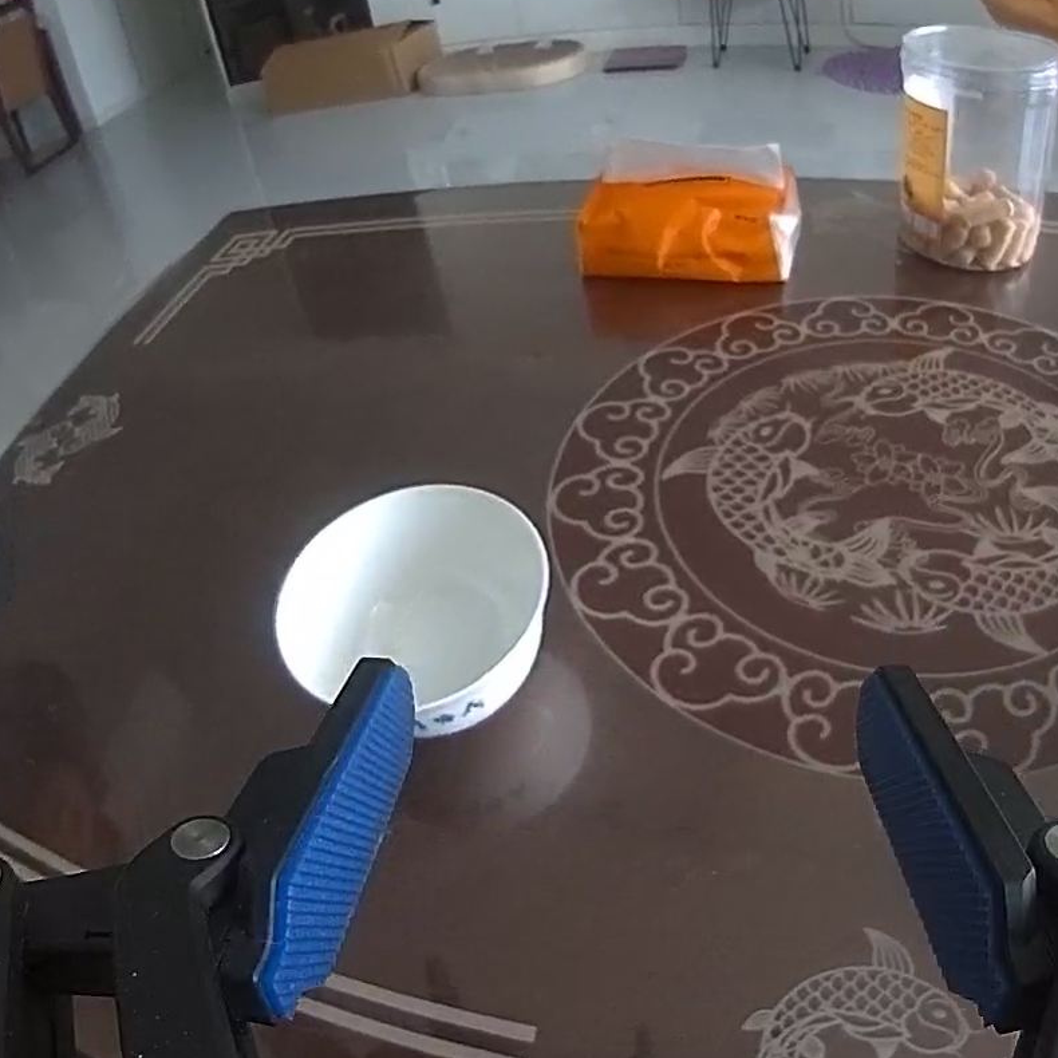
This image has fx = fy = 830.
Compared with the white bowl @ column 433, row 579, the orange tissue pack sits to the right in the photo.
Pushing the white bowl @ column 433, row 579 to the orange tissue pack moves it, in depth from the camera, farther
The orange tissue pack is the target; the vertical direction the white bowl @ column 433, row 579 needs to travel in the image is up.
